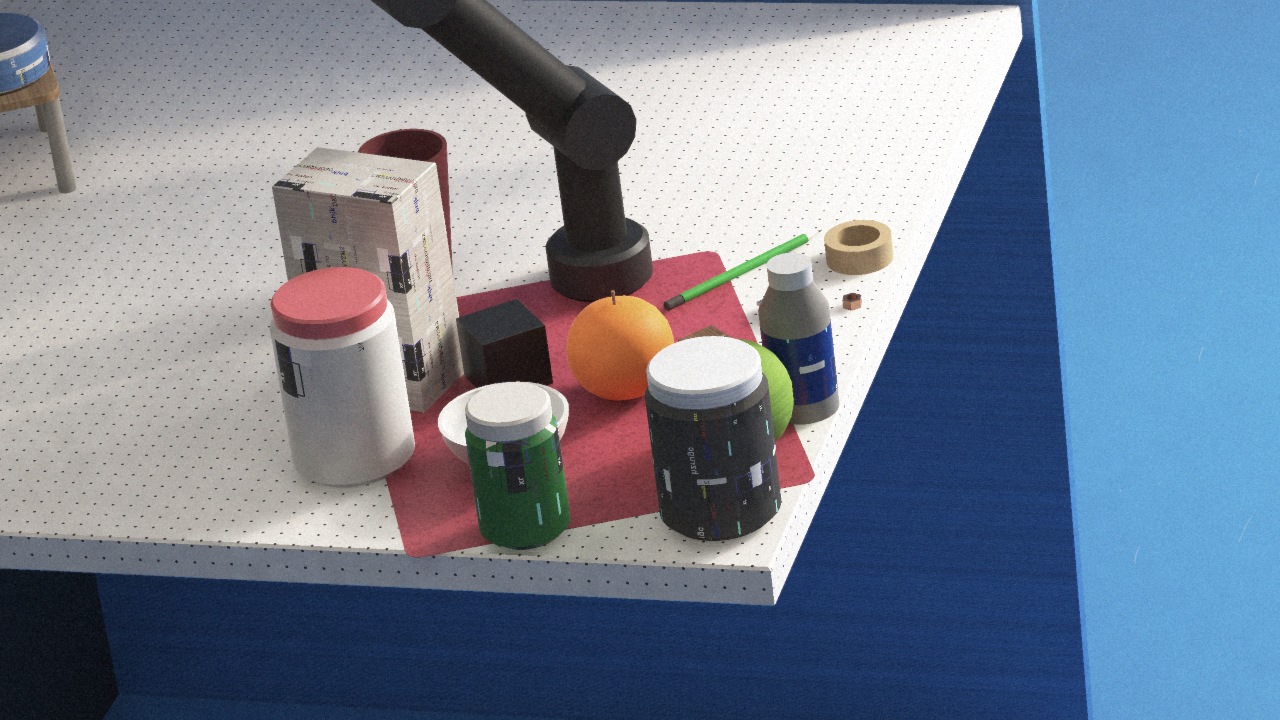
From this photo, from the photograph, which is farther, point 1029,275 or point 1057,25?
point 1057,25

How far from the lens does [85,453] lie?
317.5cm

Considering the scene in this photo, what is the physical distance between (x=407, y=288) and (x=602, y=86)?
0.734 feet

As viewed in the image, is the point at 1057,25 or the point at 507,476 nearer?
the point at 507,476

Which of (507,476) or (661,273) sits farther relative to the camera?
(661,273)

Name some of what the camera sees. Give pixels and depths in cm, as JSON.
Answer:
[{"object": "jar", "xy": [516, 466], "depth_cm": 295.8}]

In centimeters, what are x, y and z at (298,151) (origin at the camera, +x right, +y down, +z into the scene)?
(-26.5, -16.2, 355.5)

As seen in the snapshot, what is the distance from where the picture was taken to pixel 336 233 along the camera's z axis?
3.13 meters

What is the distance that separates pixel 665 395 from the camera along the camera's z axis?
2934 millimetres

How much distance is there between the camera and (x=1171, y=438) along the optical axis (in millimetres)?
4422

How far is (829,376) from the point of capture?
3090 millimetres

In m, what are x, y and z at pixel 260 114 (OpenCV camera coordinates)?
(-0.300, -0.194, 3.621)

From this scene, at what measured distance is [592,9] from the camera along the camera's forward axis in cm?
372.4

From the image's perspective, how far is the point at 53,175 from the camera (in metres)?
3.57

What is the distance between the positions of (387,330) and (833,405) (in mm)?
307

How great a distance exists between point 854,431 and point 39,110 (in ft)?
2.46

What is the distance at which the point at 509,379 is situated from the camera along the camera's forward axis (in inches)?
124.74

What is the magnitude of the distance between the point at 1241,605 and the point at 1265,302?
566mm
